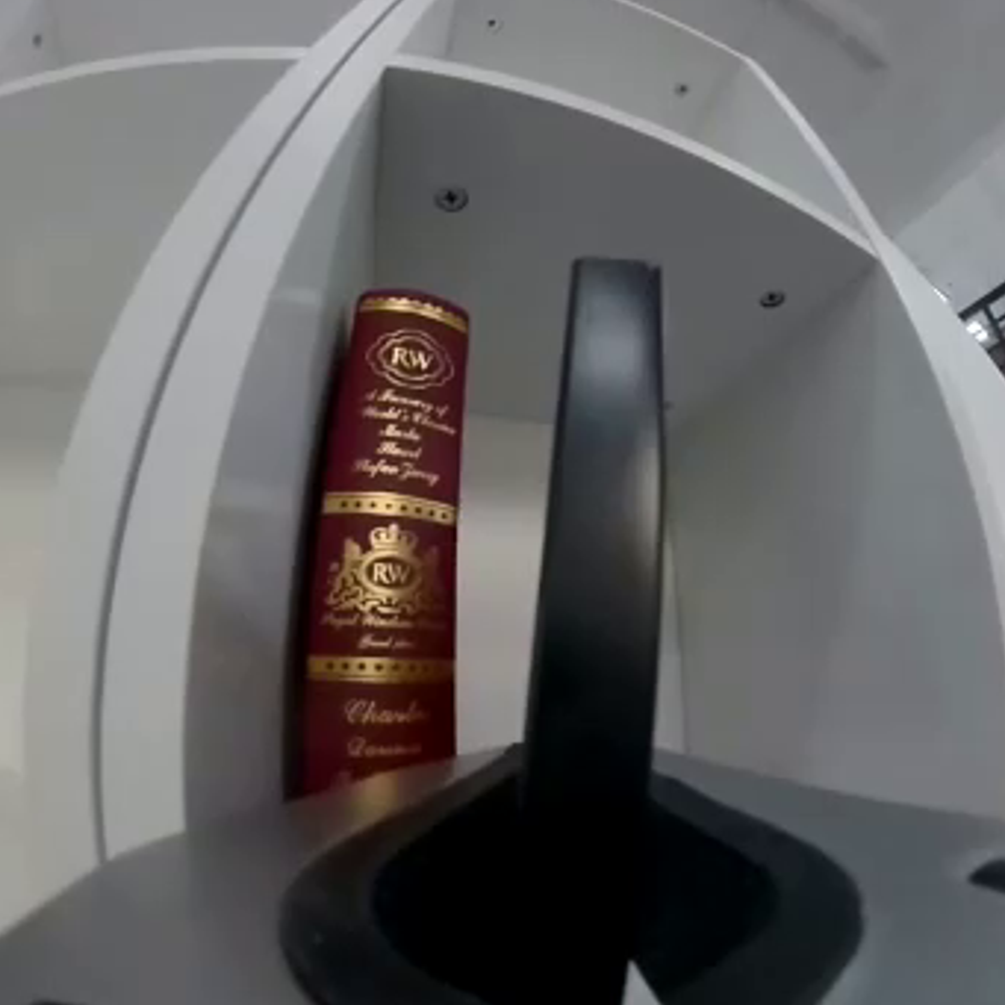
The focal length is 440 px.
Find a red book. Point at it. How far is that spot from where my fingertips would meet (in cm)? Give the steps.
Where the fingertips would meet: at (592, 741), depth ≈ 11.0 cm
Red book: at (387, 540), depth ≈ 12.5 cm
Ahead = object depth - fingertip depth = 12.5 - 11.0 = 1.5 cm
Right of the fingertips ≈ -5.9 cm
Down from the fingertips ≈ -5.2 cm
Straight-line distance = sqrt(ahead^2 + right^2 + down^2) = sqrt(1.5^2 + (-5.9)^2 + (-5.2)^2) = 8.0 cm
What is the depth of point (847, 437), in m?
0.221
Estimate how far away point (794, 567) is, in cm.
25.5
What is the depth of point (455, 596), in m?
0.137
